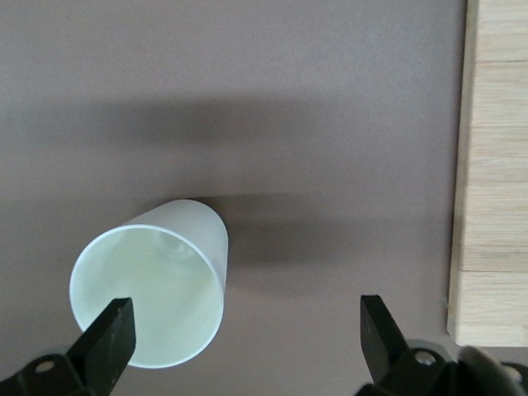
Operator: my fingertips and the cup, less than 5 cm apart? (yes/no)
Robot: no
